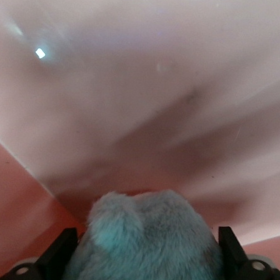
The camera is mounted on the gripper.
<question>What's the distance between the gripper's fingertips and the grey-blue furry toy at (143, 243)?
A. 6.8 cm B. 4.3 cm</question>
<answer>B</answer>
